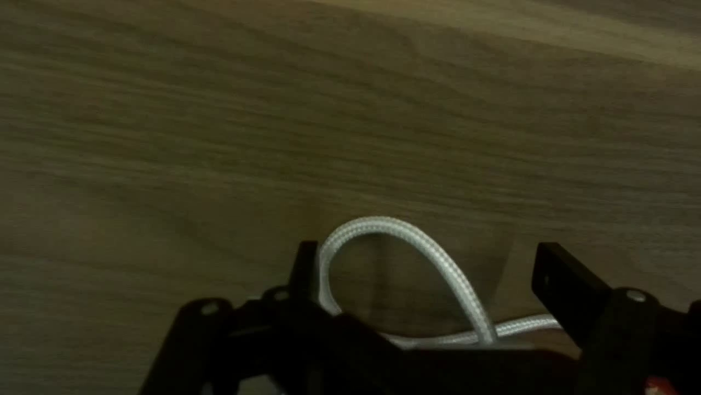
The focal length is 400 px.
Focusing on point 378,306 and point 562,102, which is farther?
point 378,306

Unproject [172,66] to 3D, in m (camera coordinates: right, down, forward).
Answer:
(-0.061, -0.045, 0.137)

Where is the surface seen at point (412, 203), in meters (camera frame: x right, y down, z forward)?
(0.025, 0.002, 0.165)

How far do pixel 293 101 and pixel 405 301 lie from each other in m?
0.106

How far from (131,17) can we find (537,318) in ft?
0.688

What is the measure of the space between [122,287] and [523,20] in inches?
7.62

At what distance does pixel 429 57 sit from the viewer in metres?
0.138

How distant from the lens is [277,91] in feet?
0.466

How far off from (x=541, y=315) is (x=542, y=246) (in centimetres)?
6.0

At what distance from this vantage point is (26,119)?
0.144 m

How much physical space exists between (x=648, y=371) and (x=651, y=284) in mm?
136

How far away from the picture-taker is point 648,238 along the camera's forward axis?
17.7 cm

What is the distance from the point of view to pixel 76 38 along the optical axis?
132 mm

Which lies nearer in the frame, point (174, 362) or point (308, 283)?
point (174, 362)

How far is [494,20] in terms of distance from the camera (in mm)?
134

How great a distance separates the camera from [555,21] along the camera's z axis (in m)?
0.134

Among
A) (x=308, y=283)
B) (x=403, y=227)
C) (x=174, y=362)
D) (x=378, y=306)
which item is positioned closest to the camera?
(x=174, y=362)

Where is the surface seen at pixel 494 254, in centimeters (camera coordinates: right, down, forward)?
(6.4, 2.4, 17.9)

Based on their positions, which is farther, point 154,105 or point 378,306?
point 378,306

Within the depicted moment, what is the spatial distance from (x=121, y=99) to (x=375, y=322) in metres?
0.143

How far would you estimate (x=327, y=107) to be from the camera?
14.5 cm

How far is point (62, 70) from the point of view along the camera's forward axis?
0.136m

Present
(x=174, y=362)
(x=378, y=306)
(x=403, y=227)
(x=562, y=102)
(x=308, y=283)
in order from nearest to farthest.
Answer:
1. (x=174, y=362)
2. (x=308, y=283)
3. (x=562, y=102)
4. (x=403, y=227)
5. (x=378, y=306)
